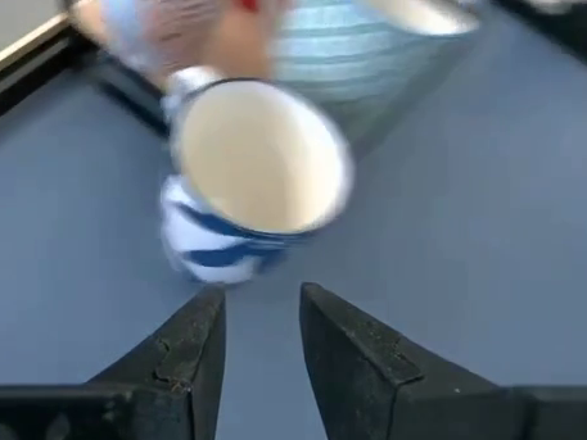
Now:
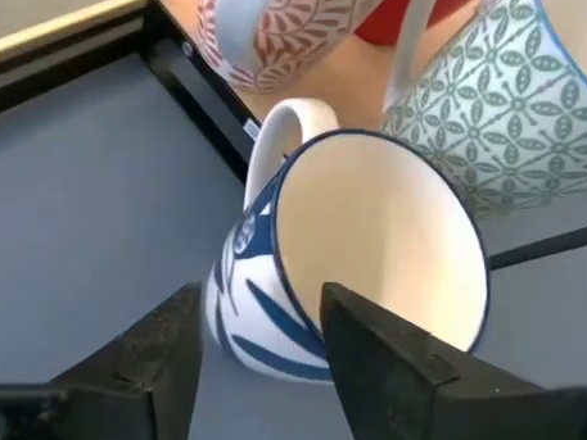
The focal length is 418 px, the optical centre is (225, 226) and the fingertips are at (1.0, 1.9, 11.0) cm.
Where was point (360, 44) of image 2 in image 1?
[244, 15]
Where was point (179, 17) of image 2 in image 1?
[89, 30]
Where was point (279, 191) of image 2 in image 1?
[183, 142]
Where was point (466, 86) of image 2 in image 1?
[313, 28]
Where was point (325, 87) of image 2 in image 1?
[220, 56]
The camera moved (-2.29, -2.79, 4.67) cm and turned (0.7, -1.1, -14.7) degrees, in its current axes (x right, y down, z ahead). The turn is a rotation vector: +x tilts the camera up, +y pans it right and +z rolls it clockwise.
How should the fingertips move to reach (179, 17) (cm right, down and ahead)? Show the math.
Same point in image 1: (89, 30)
Lens distortion: small
Corrected for the turn = (89, 30) rotated by (-0.7, 1.1, 14.7) degrees = (151, 10)
Shift in x = 151 - 179 = -28 px
Pixels from centre = 151 - 225 = -74 px
Depth = (focal length * move right - pixels from centre * move ahead) / shift = (418 * (-2.29) - (-74) * 4.67) / (-28) = (-957.22 - (-345.58)) / (-28) = -611.64 / (-28) = 21.8 cm
Right of the camera = (x - centre x) * depth / focal length = (179 - 225) * 21.8 / 418 = -2.4 cm
Down from the camera = (y - centre y) * depth / focal length = (17 - 226) * 21.8 / 418 = -10.9 cm
From the fingertips = (right, down, depth) - fingertips = (-2.4, -10.9, 21.8) - (1.0, 1.9, 11.0) = (-3.4, -12.8, 10.8) cm
Would closing now pinch that exact spot? no
